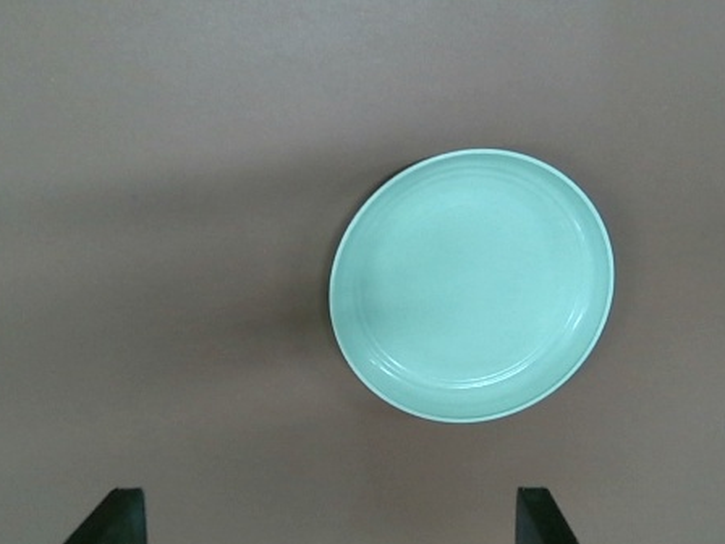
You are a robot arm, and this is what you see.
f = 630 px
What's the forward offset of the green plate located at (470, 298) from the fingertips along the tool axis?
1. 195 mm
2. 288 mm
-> 2. 288 mm
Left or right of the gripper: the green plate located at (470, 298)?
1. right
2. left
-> 1. right
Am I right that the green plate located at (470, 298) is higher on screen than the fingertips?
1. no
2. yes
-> 2. yes
